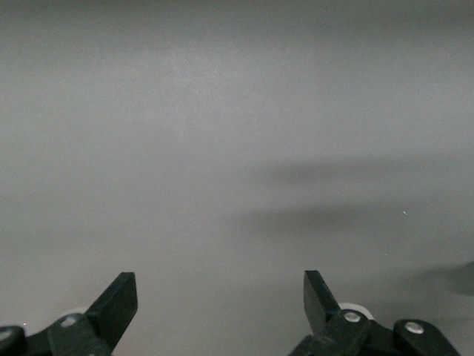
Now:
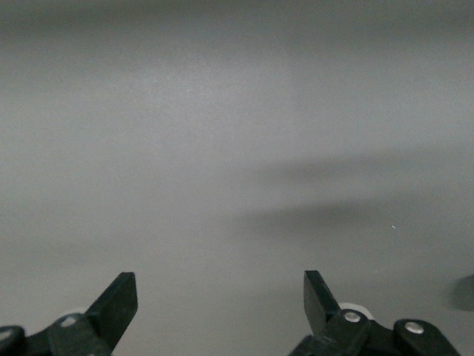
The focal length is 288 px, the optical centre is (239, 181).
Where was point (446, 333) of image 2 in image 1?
[449, 317]
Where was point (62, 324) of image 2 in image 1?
on the gripper
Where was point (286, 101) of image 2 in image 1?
[310, 86]
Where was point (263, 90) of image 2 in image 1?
[288, 73]
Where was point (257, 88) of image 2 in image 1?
[283, 72]
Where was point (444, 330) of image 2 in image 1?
[447, 314]
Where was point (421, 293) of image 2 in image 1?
[427, 278]
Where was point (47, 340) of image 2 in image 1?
on the gripper
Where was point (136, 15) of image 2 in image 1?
out of view
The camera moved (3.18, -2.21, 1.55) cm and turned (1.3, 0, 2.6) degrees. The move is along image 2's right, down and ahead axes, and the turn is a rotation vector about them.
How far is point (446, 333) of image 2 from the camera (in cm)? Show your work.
In image 1: (449, 317)
Lens distortion: small
Corrected for the turn = (449, 317) rotated by (-1.3, 0, -2.6) degrees = (457, 315)
Disparity in y = 315 − 333 = -18 px
Pixels from centre = 315 − 181 = 134 px
Depth = (focal length × move down − pixels from centre × move ahead) / disparity = (288 × (-2.21) − 134 × 1.55) / (-18) = (-636.48 − 207.7) / (-18) = -844.18 / (-18) = 46.9 cm
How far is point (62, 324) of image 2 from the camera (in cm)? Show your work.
In image 1: it moves with the camera, so can't triangulate
Depth by eye ≈ 10.4 cm
